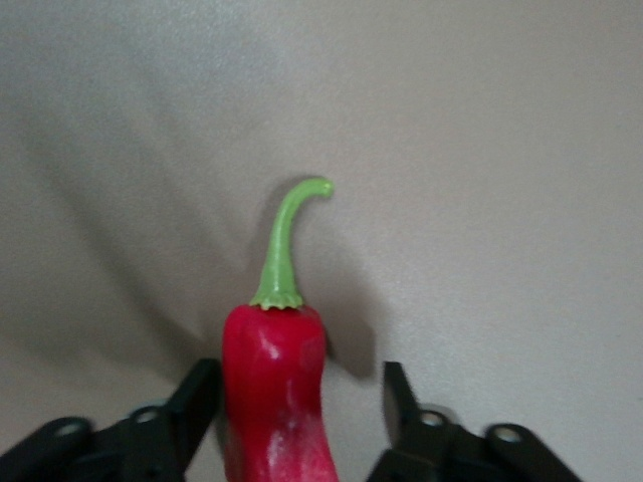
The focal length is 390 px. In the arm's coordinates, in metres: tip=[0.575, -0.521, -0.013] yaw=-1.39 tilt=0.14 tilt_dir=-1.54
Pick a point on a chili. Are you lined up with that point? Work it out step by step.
Chili: at (276, 392)
Where the gripper would land: (300, 392)
Offset right in the image ≈ -0.009 m
Offset up in the image ≈ 0.021 m
Image right, in the arm's axes = (cos(yaw), sin(yaw)) = (cos(-1.39), sin(-1.39)) = (0.180, -0.984)
Image up, in the arm's axes = (-sin(yaw), cos(yaw)) = (0.984, 0.180)
Move = offset right × image right + offset up × image up = -0.009 × (0.180, -0.984) + 0.021 × (0.984, 0.180) = (0.019, 0.013) m
Target = tip + move = (0.575, -0.521) + (0.019, 0.013) = (0.594, -0.508) m
Length of the move = √(0.019² + 0.013²) = 0.023 m
Lined up (within 0.02 m)? 0.023 ≥ 0.02, so no
